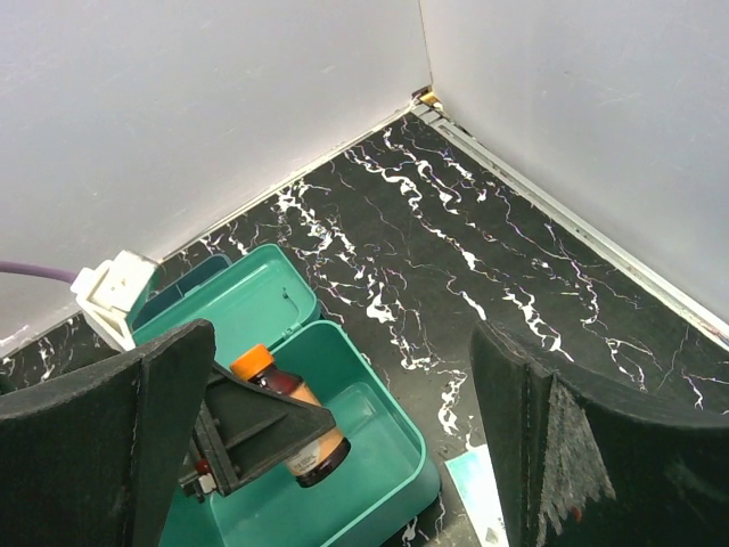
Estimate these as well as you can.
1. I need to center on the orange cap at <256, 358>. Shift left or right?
Left, no doubt.
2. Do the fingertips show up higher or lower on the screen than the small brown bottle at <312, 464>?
In the photo, the fingertips appear higher than the small brown bottle at <312, 464>.
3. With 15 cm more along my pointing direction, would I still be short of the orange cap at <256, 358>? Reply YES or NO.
NO.
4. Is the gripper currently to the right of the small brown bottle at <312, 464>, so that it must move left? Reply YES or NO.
YES.
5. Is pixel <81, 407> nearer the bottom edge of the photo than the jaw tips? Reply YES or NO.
YES.
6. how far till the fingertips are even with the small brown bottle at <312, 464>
I'd say 1.2 cm.
